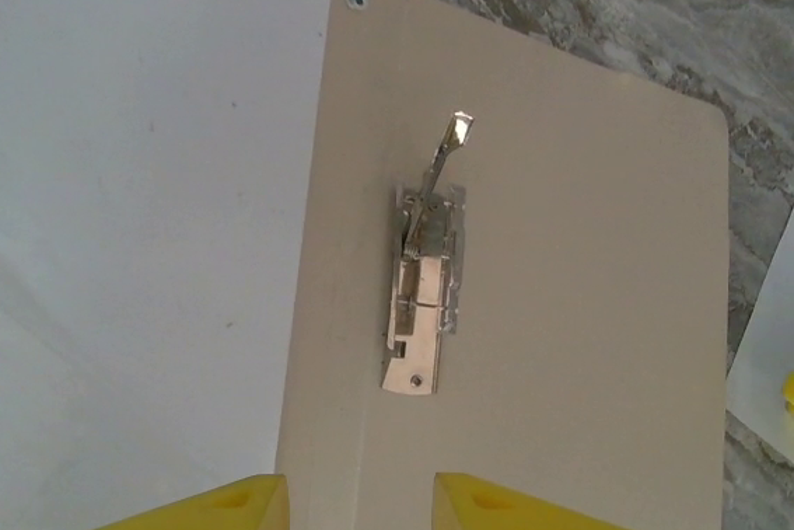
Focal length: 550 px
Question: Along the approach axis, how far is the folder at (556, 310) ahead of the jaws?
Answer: 19.9 centimeters

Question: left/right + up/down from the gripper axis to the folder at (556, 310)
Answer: 10.7 centimeters right and 6.4 centimeters down

